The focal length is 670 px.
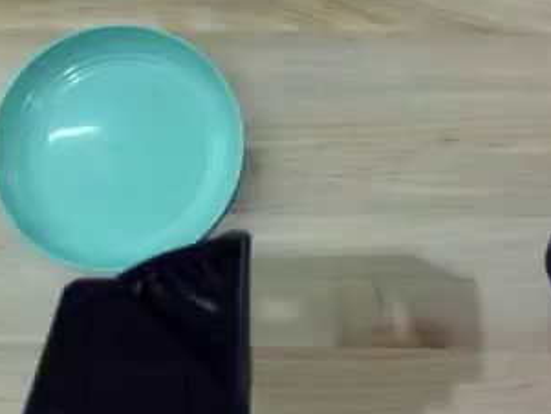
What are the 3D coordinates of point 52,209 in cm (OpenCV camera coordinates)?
(-15.8, 0.2, 46.6)

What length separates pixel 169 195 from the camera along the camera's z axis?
470mm

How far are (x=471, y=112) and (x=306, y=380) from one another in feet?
0.737

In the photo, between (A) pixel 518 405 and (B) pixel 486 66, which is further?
(B) pixel 486 66

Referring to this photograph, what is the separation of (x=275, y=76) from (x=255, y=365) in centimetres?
20.9

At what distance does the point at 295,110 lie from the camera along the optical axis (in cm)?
48.8

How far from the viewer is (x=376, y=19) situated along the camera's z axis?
504mm

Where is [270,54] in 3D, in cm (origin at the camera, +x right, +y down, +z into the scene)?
(-0.4, -11.4, 49.7)

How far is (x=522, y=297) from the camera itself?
46.5 cm

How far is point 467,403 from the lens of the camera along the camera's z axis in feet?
1.479

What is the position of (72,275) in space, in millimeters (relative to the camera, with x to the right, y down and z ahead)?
(-142, 48, 459)

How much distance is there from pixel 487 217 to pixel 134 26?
0.284m

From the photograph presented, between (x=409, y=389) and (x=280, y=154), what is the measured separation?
184 mm

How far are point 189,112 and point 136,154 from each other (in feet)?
0.160

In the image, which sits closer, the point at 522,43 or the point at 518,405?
the point at 518,405

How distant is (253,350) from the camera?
454 mm

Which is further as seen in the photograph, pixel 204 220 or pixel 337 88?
pixel 337 88

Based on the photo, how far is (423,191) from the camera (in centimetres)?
47.8

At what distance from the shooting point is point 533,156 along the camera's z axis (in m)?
0.485

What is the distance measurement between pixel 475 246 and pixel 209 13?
0.847ft

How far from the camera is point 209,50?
0.497 meters
